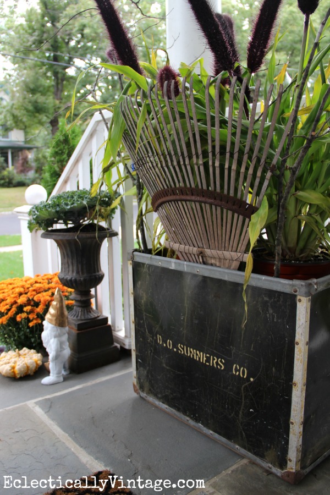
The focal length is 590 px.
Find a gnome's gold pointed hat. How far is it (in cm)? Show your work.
Location: (58, 311)
Opposite edges: (57, 326), (58, 287)
Span in pixels = sqrt((58 - 57)**2 + (326 - 287)**2) = 39 px
True span ~ 14.9 cm
Distance from the camera = focal length * true span / span in pixels = 590 * 14.9 / 39 = 225.4 cm
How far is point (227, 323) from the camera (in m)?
1.76
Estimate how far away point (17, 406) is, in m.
2.11
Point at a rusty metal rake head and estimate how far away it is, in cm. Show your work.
Location: (203, 165)
Opposite edges: (183, 79), (226, 267)
Span in pixels = sqrt((226 - 183)**2 + (267 - 79)**2) = 193 px
True span ~ 55.3 cm
Distance from the camera = focal length * true span / span in pixels = 590 * 55.3 / 193 = 169.1 cm
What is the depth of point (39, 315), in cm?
255.5
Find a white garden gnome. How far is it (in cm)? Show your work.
Location: (56, 339)
Opposite edges: (55, 382), (58, 287)
Span in pixels = sqrt((58 - 55)**2 + (382 - 287)**2) = 95 px
True span ~ 36.2 cm
Distance from the camera = focal length * true span / span in pixels = 590 * 36.2 / 95 = 224.8 cm
